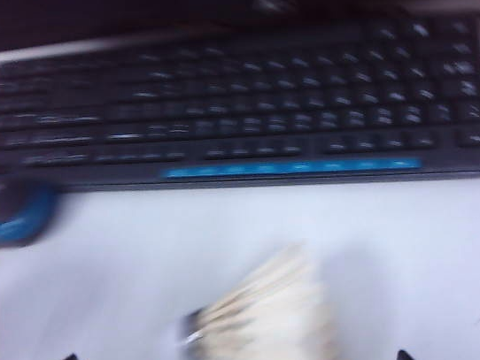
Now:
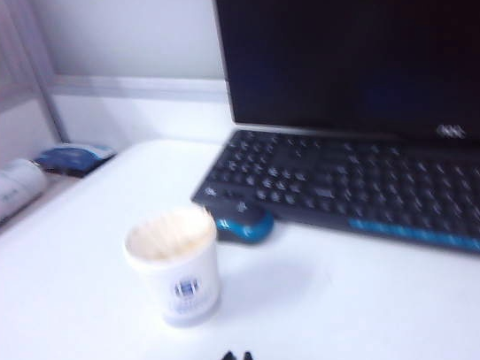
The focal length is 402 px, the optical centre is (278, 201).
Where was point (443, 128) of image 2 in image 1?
[262, 2]
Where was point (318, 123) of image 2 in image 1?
[92, 29]
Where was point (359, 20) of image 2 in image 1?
out of view
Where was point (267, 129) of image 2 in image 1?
[39, 54]
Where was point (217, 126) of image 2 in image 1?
out of view
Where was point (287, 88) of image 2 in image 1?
out of view
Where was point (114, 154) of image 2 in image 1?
out of view
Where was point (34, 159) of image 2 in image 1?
out of view
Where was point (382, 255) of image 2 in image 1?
[217, 208]
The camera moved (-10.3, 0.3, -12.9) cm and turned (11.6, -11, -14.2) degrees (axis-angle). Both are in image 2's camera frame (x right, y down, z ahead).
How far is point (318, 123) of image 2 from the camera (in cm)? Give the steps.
Same point in image 1: (92, 29)
Lens distortion: small
Corrected for the turn = (92, 29) rotated by (-11.6, 11, 14.2) degrees = (219, 99)
Disparity in x = 219 - 318 = -99 px
Pixels from centre = 219 - 278 = -59 px
Depth = (focal length * move right - pixels from centre * move ahead) / disparity = (402 * (-10.3) - (-59) * (-12.9)) / (-99) = (-4140.6 - 761.1) / (-99) = -4901.7 / (-99) = 49.5 cm
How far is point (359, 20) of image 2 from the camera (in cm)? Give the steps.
Same point in image 1: out of view, so can't triangulate
Depth: about 41.4 cm
